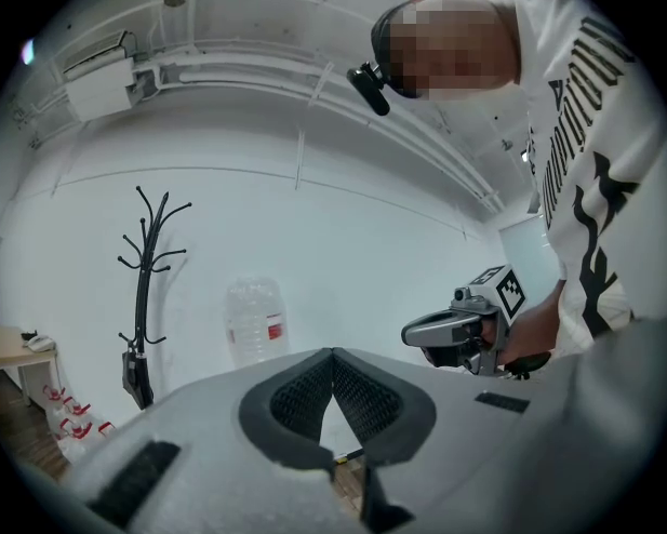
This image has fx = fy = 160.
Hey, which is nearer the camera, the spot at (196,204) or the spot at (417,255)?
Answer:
the spot at (196,204)
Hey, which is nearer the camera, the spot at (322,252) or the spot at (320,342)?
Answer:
the spot at (320,342)
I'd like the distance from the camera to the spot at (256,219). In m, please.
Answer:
roughly 0.976 meters
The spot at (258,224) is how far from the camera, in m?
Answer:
roughly 0.976 meters
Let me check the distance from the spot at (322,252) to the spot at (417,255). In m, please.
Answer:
roughly 0.974 meters
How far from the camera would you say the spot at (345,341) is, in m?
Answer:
roughly 1.022 meters
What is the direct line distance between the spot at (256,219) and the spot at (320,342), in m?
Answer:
roughly 0.880 meters
